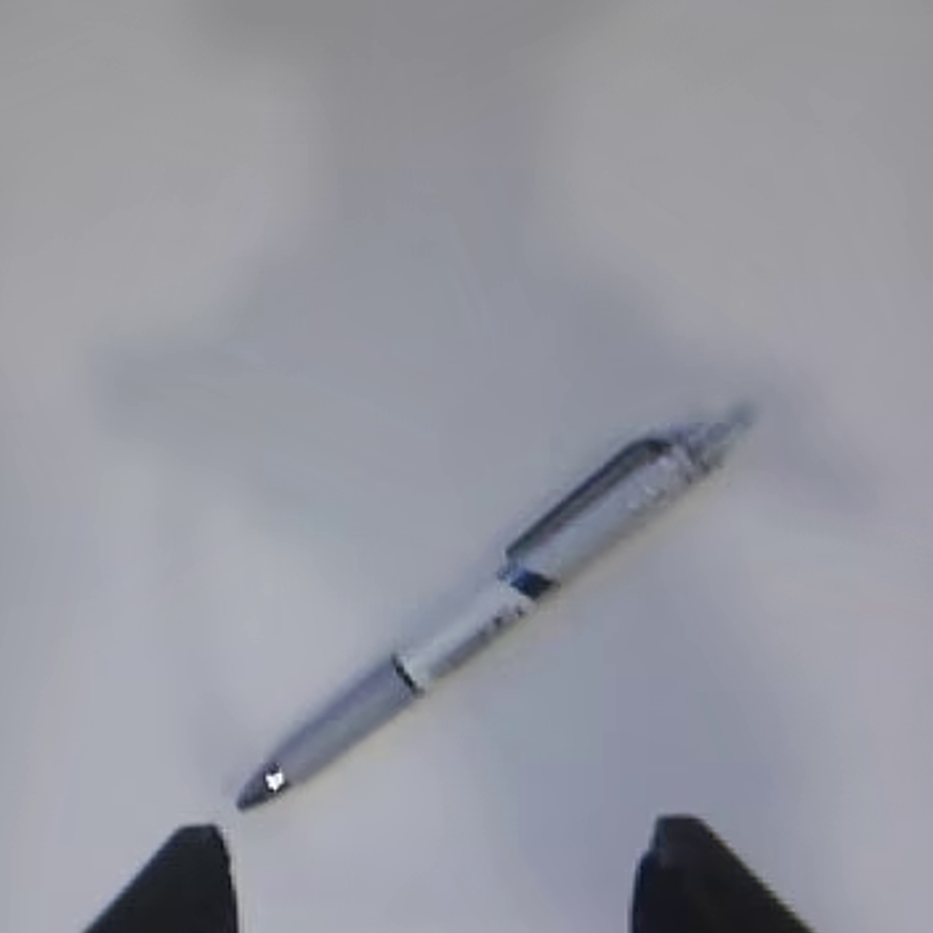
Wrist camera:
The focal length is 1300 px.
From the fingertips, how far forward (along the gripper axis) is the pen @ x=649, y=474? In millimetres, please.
177 mm
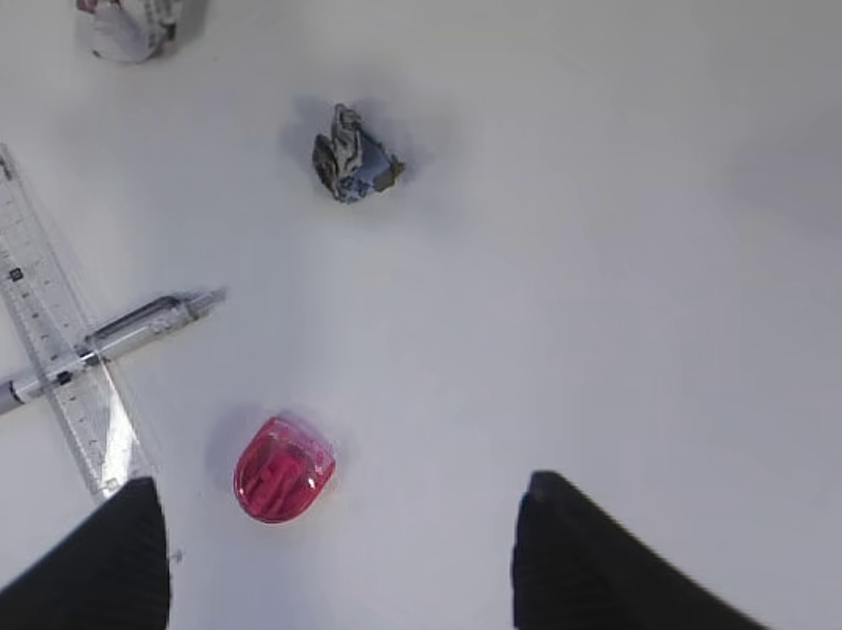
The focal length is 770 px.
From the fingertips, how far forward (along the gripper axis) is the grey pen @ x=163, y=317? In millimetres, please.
207 mm
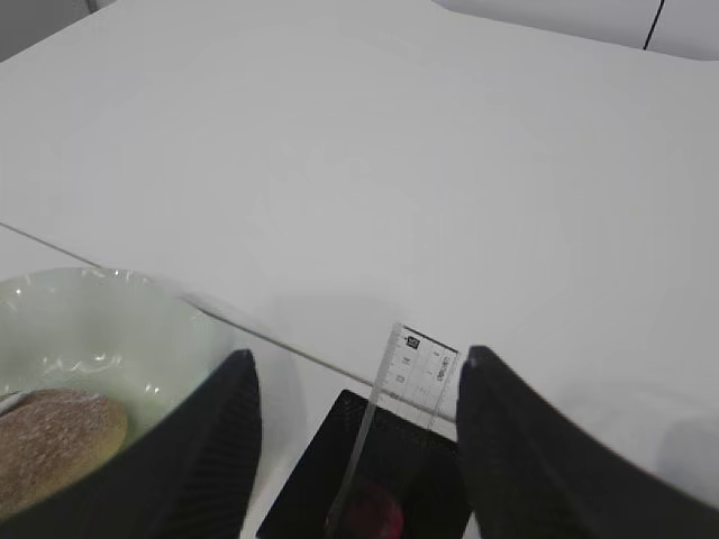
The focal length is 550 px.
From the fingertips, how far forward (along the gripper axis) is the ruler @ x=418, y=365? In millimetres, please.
86 mm
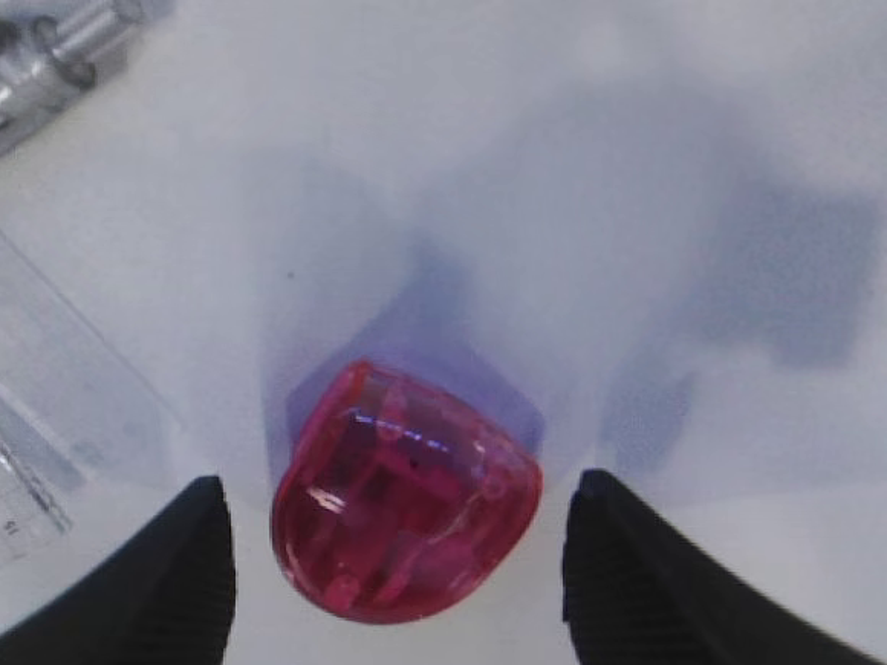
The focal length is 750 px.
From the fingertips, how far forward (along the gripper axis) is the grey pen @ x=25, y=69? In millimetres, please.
8 mm
